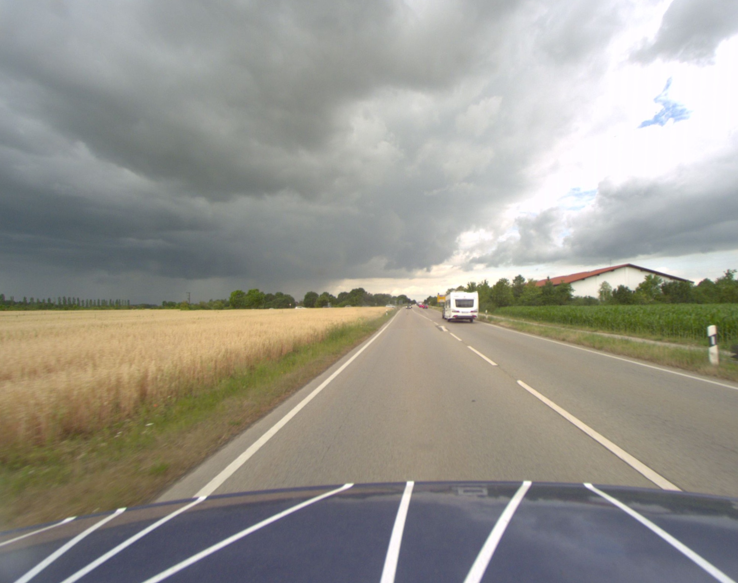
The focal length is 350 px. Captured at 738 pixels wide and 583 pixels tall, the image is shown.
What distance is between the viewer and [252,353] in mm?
9200

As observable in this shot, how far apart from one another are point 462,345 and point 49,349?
11763mm

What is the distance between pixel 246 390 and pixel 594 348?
10.9m

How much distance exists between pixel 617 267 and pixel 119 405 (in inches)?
3380

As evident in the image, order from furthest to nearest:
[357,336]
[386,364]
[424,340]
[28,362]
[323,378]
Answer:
1. [357,336]
2. [424,340]
3. [386,364]
4. [323,378]
5. [28,362]

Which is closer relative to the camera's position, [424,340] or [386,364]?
[386,364]

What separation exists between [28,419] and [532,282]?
67.9 meters

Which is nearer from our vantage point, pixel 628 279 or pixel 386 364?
pixel 386 364

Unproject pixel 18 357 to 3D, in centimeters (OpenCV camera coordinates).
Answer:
(-651, 128, 737)

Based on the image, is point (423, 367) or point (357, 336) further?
point (357, 336)

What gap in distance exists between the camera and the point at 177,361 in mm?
7041

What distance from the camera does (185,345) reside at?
9.32 m

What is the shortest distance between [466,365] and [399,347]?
4663 millimetres

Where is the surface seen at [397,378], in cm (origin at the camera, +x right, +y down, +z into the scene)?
(70, 198, 775)

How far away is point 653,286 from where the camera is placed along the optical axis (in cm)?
6225

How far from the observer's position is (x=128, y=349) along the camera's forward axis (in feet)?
26.7

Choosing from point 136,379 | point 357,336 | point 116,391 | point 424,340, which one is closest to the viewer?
point 116,391

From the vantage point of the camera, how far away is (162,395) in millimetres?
5731

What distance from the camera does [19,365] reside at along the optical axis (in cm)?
638

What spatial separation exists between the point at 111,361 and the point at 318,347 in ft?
20.9

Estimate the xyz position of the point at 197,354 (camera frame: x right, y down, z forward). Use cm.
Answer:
(-361, 138, 790)

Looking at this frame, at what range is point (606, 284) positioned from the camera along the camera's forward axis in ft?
209

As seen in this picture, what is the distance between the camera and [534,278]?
207 feet
